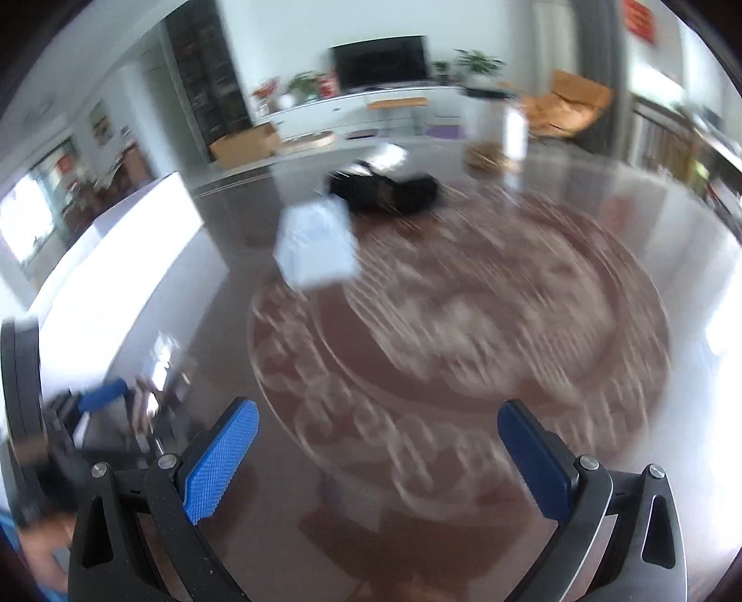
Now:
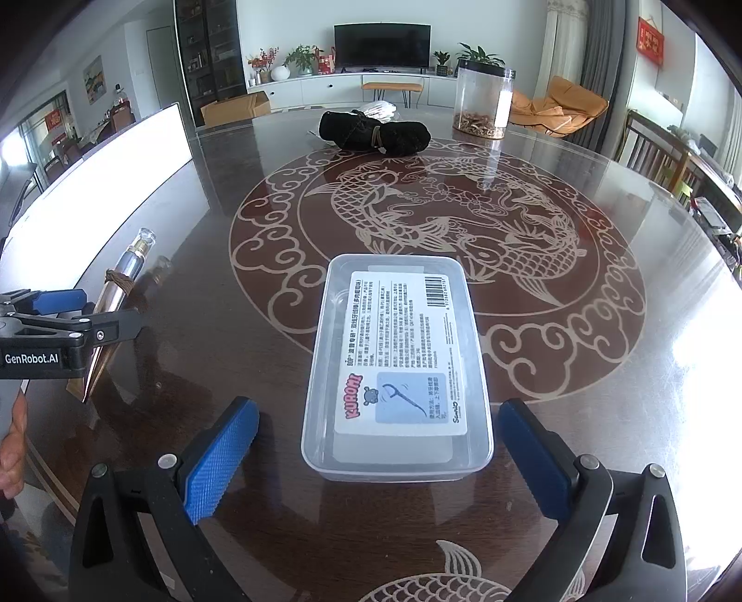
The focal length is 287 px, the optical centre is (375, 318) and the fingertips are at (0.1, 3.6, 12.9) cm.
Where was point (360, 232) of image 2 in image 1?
[380, 338]
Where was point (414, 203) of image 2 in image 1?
[430, 283]
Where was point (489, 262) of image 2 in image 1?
[513, 362]
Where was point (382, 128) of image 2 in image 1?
[390, 187]
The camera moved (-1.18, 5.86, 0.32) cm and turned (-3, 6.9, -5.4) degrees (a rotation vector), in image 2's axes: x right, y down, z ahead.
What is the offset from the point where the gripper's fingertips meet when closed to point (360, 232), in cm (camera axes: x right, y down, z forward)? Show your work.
In image 1: (380, 338)
Lens distortion: small
With the camera's turn undone = (380, 338) rotated by (3, -6.9, 5.4) degrees = (344, 322)
Disparity in y = 322 − 232 = 90 px
Pixels from centre = 322 − 318 = 4 px
Depth = (focal length × move down − pixels from centre × move ahead) ÷ disparity = (287 × 5.86 − 4 × 0.32) ÷ 90 = (1681.82 − 1.28) ÷ 90 = 1680.54 ÷ 90 = 18.7 cm
Right of the camera ≈ -1.1 cm
Down from the camera ≈ -5.8 cm
From the fingertips = (right, down, depth) − fingertips = (-1.1, -5.8, 18.7) − (0.1, 3.6, 12.9) = (-1.2, -9.4, 5.8) cm
Between the fingers? no
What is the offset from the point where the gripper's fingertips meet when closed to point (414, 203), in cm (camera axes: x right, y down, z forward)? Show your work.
In image 1: (430, 283)
Lens distortion: too large to triangulate
Depth ≈ 21.4 cm
Right of the camera ≈ 3.1 cm
Down from the camera ≈ -9.2 cm
From the fingertips = (right, down, depth) − fingertips = (3.1, -9.2, 21.4) − (0.1, 3.6, 12.9) = (3.0, -12.8, 8.5) cm
Between the fingers? no
